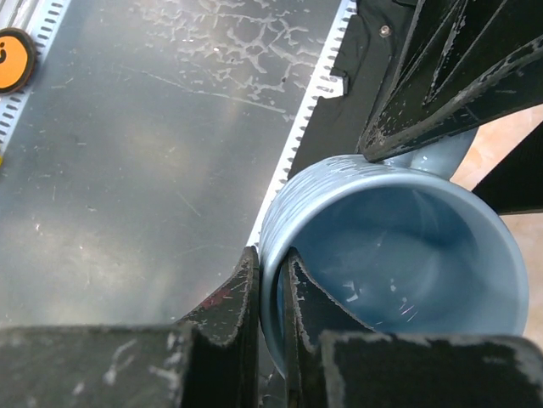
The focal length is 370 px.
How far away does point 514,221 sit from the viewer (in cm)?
29.7

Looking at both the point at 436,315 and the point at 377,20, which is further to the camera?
the point at 377,20

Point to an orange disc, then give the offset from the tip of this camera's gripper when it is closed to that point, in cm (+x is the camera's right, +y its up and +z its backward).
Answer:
(4, 59), offset (-34.3, 20.6, -32.9)

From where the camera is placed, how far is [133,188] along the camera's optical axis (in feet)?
1.322

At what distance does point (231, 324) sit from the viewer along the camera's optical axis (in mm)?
78

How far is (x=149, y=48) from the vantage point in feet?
1.401

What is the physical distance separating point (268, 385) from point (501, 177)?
0.266 meters

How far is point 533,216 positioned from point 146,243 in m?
0.361

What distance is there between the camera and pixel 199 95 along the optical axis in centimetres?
39.7

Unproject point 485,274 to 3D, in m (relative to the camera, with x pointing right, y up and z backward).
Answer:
(0.080, -0.026, -0.133)

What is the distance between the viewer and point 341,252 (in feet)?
0.568

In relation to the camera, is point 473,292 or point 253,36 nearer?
point 473,292

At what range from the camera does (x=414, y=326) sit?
0.526ft

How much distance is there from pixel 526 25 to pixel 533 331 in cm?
29.4

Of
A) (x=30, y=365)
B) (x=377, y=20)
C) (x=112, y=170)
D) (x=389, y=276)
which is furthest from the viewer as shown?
(x=112, y=170)

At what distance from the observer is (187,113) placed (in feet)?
1.306

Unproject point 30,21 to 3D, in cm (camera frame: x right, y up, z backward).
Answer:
(-32.0, 24.1, -49.4)

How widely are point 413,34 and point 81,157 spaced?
0.406m
